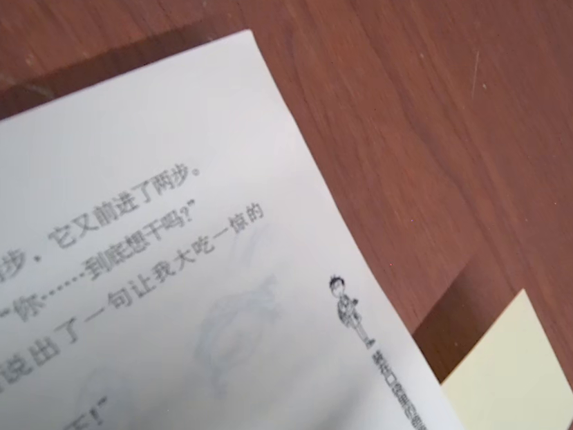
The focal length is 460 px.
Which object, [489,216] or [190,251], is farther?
[489,216]

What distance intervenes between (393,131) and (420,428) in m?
0.09

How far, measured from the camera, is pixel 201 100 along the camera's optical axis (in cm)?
12.6

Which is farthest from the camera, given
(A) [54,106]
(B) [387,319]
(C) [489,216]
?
(C) [489,216]

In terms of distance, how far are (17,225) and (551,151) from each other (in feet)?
0.72

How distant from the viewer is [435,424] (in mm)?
143

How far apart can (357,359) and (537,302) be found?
0.11 m

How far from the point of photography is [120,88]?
0.12 m

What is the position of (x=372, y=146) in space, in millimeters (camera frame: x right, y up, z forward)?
(30, 22, 156)

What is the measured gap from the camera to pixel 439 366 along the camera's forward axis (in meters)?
0.15

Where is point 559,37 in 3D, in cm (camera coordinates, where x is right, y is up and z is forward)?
(15.3, 9.3, 23.3)

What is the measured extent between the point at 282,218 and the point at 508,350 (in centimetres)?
10.3

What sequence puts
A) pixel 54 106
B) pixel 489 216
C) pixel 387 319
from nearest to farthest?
pixel 54 106, pixel 387 319, pixel 489 216

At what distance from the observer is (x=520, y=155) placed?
0.656 ft

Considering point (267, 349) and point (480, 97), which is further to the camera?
point (480, 97)

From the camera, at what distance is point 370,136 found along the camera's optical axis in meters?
0.16

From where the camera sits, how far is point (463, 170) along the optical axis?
0.18 meters

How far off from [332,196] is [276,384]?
0.05 meters

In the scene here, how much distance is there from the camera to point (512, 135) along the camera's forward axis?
19.9 cm

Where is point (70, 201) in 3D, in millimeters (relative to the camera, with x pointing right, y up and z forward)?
(-44, 3, 109)

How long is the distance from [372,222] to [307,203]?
2.7 cm

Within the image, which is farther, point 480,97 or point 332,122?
point 480,97

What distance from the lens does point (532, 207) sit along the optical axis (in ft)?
0.65
